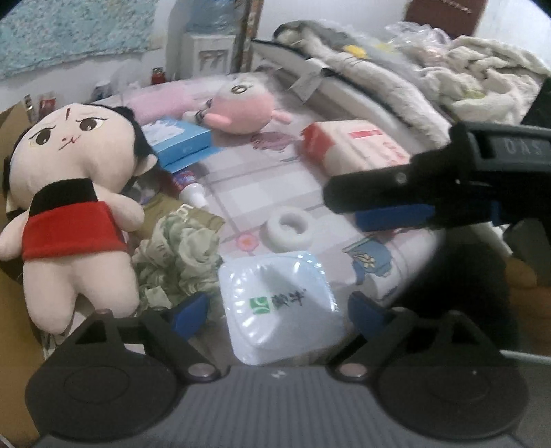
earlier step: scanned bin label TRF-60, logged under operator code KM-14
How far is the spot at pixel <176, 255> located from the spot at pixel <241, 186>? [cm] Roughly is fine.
The straight-line distance between the spot at pixel <176, 255> and the spot at pixel <241, 186> is 14 cm.
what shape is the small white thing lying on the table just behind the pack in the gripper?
It's a ring with a hole in the middle.
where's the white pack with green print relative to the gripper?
It's between the gripper's two black fingers.
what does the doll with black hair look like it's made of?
soft plush fabric
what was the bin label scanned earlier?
The bin label was TRF-60.
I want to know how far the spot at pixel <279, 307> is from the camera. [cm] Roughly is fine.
Looking through the camera, the spot at pixel <279, 307> is about 13 cm away.
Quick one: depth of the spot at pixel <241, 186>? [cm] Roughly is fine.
The z-distance from the camera to the spot at pixel <241, 186> is 29 cm.
